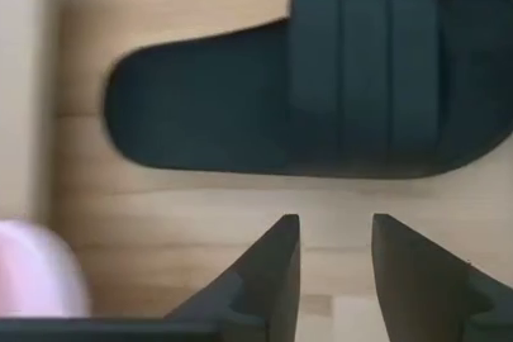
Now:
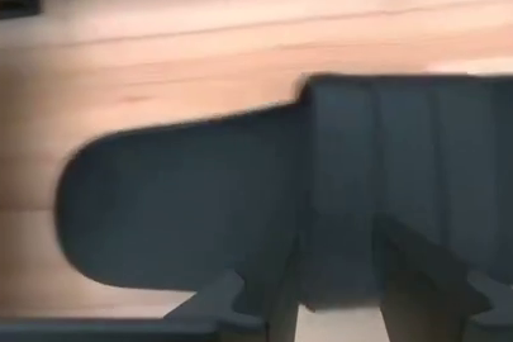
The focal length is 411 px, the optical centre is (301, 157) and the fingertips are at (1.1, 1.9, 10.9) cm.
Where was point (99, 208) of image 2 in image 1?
[136, 106]
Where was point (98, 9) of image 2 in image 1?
out of view
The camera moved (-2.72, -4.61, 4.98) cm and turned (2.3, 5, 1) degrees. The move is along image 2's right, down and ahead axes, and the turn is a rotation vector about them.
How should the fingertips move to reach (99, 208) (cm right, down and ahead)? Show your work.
Match in image 1: (136, 106)
Lens distortion: small
Without the rotation = (136, 106) rotated by (-2.3, -5, -1) degrees = (93, 124)
Shift in y = 124 − 208 = -84 px
Pixels from centre = 124 − 157 = -33 px
Depth = (focal length × move down − pixels from centre × move ahead) / shift = (411 × (-4.61) − (-33) × 4.98) / (-84) = (-1894.71 − (-164.34)) / (-84) = -1730.37 / (-84) = 20.6 cm
Right of the camera = (x − centre x) × depth / focal length = (99 − 301) × 20.6 / 411 = -10.1 cm
Down from the camera = (y − centre y) × depth / focal length = (208 − 157) × 20.6 / 411 = 2.6 cm
From the fingertips = (right, down, depth) − fingertips = (-10.1, 2.6, 20.6) − (1.1, 1.9, 10.9) = (-11.2, 0.7, 9.7) cm
If I closed now, would that point be between the fingertips? no
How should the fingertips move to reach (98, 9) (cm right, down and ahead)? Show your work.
Match in image 1: out of view, so can't triangulate
Estimated depth ≈ 23.9 cm
Right of the camera = (x − centre x) × depth / focal length = (98 − 301) × 23.9 / 411 = -11.8 cm
Down from the camera = (y − centre y) × depth / focal length = (9 − 157) × 23.9 / 411 = -8.6 cm
From the fingertips = (right, down, depth) − fingertips = (-11.8, -8.6, 23.9) − (1.1, 1.9, 10.9) = (-12.9, -10.5, 13.0) cm
If I closed now, would that point be between the fingertips? no
